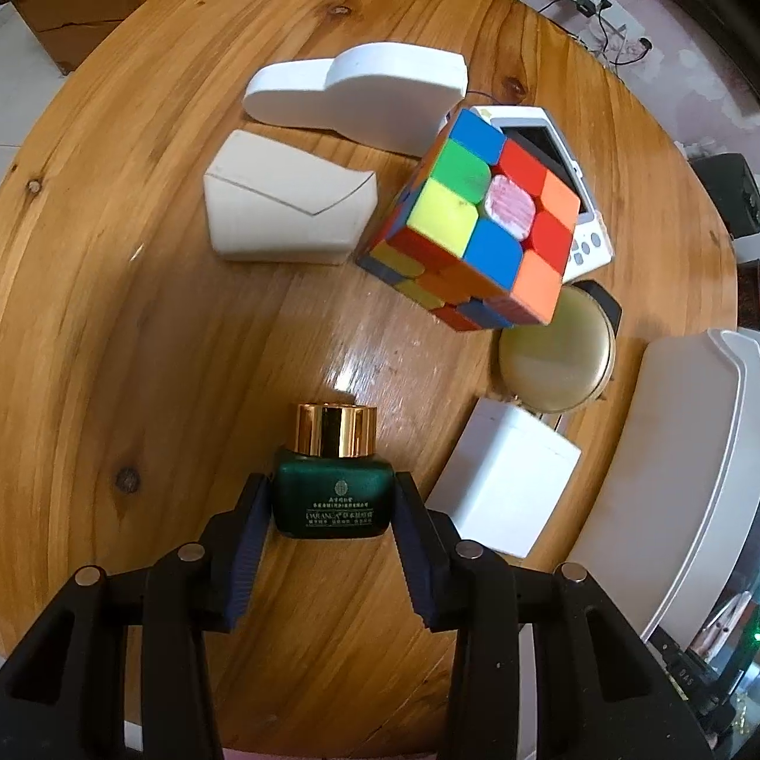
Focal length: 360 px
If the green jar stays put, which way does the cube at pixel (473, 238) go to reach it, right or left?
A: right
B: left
B
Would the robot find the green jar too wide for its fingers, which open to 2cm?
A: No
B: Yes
B
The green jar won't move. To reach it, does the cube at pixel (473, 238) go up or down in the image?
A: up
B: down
B
